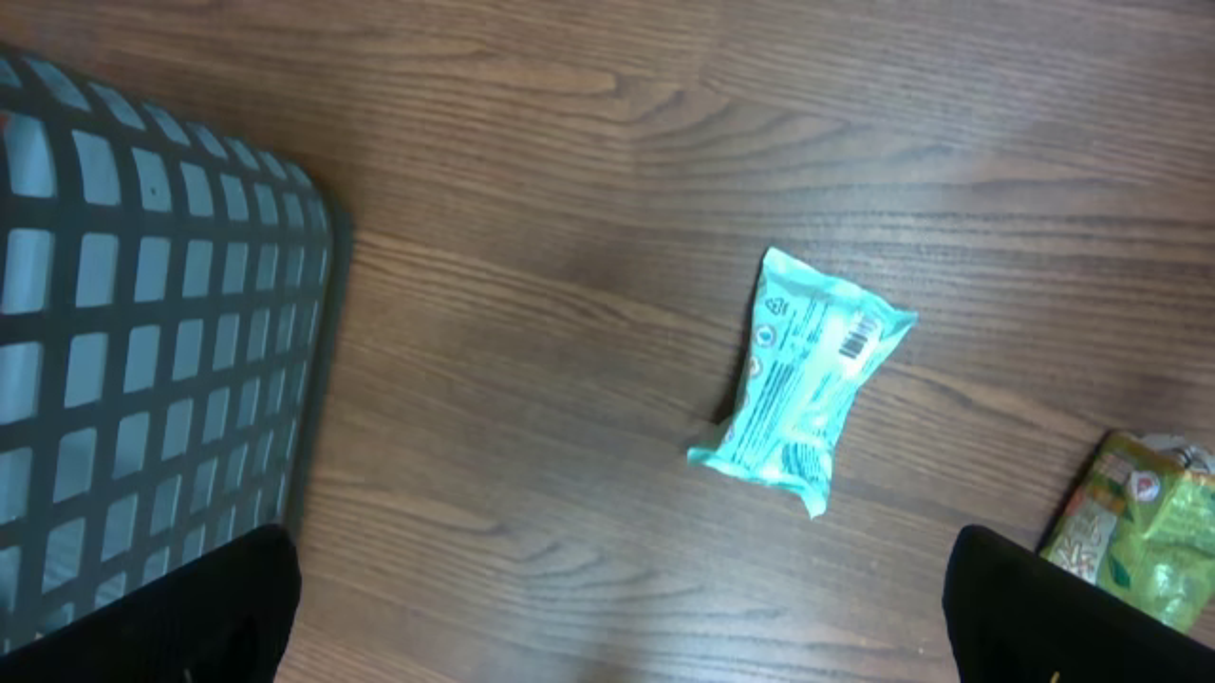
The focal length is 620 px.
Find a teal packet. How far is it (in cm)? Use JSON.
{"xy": [828, 329], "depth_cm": 32.7}
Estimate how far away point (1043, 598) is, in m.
0.071
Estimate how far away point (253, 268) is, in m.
0.288
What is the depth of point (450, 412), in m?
0.399
